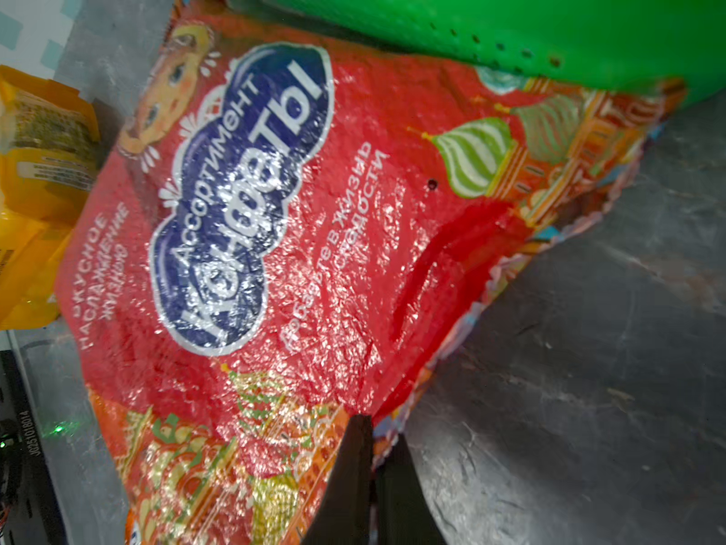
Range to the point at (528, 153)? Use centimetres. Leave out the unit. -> 8.7
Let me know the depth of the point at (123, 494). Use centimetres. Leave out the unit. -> 21.7
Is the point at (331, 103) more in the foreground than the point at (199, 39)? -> yes
